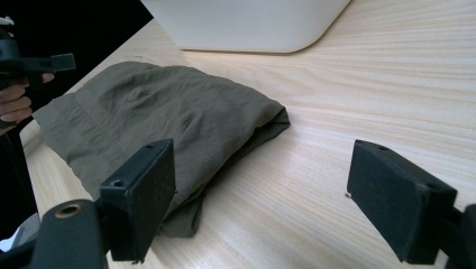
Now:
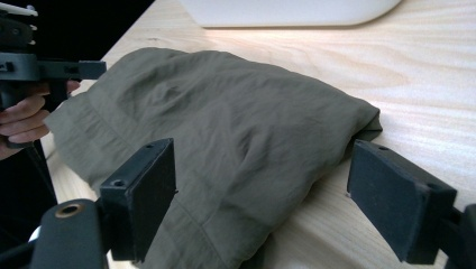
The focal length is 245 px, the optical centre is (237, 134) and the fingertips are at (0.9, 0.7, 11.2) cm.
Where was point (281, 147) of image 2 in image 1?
[209, 125]
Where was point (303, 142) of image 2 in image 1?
[224, 123]
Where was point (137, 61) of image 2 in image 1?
[120, 70]
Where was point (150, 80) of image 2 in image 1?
[129, 84]
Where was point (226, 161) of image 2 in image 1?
[172, 136]
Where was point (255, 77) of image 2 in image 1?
[204, 83]
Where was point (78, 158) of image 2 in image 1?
[60, 141]
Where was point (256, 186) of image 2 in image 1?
[190, 151]
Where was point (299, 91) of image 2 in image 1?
[232, 93]
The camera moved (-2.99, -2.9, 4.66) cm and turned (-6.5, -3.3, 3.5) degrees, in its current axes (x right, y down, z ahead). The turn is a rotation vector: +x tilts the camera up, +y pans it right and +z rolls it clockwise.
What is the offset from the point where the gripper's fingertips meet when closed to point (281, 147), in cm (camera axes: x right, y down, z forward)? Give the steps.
In image 1: (209, 125)
Lens distortion: small
With the camera's turn undone = (209, 125) rotated by (6.5, 3.3, -3.5) degrees = (222, 98)
Parallax in x = 222 - 281 = -59 px
Pixels from centre = 222 - 237 = -15 px
Depth = (focal length * move right - pixels from centre * move ahead) / parallax = (245 * (-2.99) - (-15) * 4.66) / (-59) = (-732.55 - (-69.9)) / (-59) = -662.65 / (-59) = 11.2 cm
Right of the camera = (x - centre x) * depth / focal length = (281 - 237) * 11.2 / 245 = 2.0 cm
Down from the camera = (y - centre y) * depth / focal length = (147 - 134) * 11.2 / 245 = 0.6 cm
From the fingertips = (right, down, depth) - fingertips = (2.0, 0.6, 11.2) - (0.9, 0.7, 11.2) = (1.1, -0.1, 0.0) cm
Would the fingertips close on that exact spot? yes
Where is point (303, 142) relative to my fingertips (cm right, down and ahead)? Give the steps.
In image 1: (224, 123)
Lens distortion: small
With the camera's turn undone = (224, 123) rotated by (6.5, 3.3, -3.5) degrees = (237, 95)
Parallax in x = 237 - 303 = -66 px
Pixels from centre = 237 - 237 = 0 px
Depth = (focal length * move right - pixels from centre * move ahead) / parallax = (245 * (-2.99) - 0 * 4.66) / (-66) = (-732.55 - 0) / (-66) = -732.55 / (-66) = 11.1 cm
Right of the camera = (x - centre x) * depth / focal length = (303 - 237) * 11.1 / 245 = 3.0 cm
Down from the camera = (y - centre y) * depth / focal length = (142 - 134) * 11.1 / 245 = 0.4 cm
From the fingertips = (right, down, depth) - fingertips = (3.0, 0.4, 11.1) - (0.9, 0.7, 11.2) = (2.1, -0.3, -0.1) cm
Would the fingertips close on that exact spot? maybe
